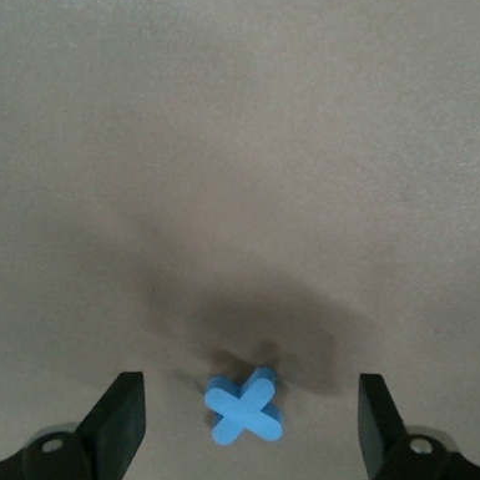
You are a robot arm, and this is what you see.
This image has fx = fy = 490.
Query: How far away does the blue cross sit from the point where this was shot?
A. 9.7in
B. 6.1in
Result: B
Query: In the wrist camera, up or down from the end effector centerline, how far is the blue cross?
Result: Up: 0.2in.
